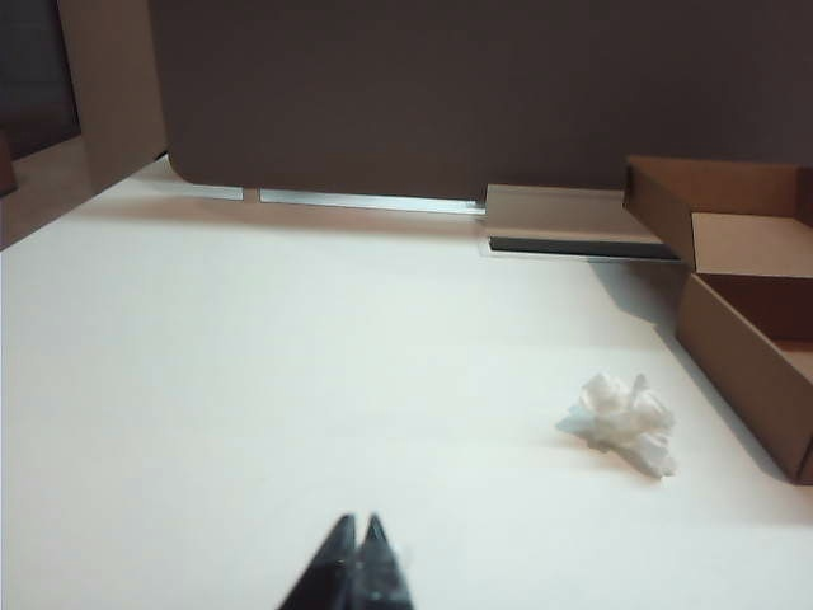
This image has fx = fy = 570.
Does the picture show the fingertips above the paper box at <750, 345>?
no

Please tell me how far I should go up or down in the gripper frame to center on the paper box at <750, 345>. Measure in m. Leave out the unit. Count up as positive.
-0.14

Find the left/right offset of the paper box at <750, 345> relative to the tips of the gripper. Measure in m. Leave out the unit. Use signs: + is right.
0.24

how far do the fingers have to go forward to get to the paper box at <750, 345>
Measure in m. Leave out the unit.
0.28

